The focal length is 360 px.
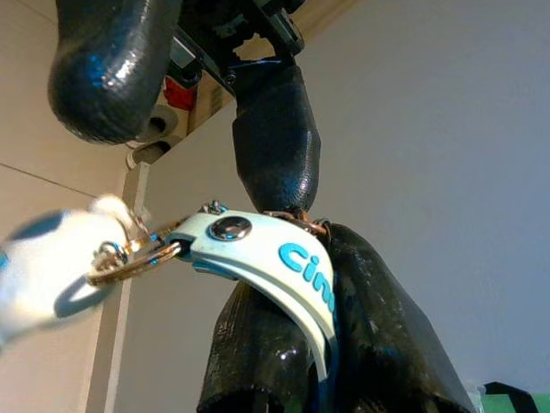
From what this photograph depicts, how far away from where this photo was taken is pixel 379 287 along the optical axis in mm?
64

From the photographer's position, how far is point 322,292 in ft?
0.208

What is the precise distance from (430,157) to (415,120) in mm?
67

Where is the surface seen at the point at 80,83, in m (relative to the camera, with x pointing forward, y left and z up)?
(0.067, 0.037, 0.023)

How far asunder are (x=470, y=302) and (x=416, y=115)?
0.873ft

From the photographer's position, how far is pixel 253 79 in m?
0.141

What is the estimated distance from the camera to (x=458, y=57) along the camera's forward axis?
49.4cm

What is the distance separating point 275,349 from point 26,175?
100.5 centimetres

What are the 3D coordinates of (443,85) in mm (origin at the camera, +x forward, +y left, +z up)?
(495, -237, 171)

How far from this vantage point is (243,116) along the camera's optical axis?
13.7 cm

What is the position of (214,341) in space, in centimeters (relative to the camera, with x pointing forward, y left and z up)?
(6.2, 1.0, -2.3)

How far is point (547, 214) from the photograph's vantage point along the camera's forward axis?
0.361 meters

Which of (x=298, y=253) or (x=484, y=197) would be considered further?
(x=484, y=197)

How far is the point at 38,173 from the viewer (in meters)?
0.880

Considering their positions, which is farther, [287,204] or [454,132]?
[454,132]

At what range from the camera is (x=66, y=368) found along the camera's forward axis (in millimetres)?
799

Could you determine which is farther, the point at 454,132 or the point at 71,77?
the point at 454,132

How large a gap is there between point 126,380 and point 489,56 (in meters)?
0.888

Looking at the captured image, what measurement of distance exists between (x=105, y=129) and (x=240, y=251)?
0.037 m

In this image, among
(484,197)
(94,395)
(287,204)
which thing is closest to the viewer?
(287,204)

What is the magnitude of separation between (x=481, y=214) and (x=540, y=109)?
0.449 ft

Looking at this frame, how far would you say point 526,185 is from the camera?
0.384 m

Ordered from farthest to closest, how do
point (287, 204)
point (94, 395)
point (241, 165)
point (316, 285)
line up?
point (94, 395) → point (241, 165) → point (287, 204) → point (316, 285)
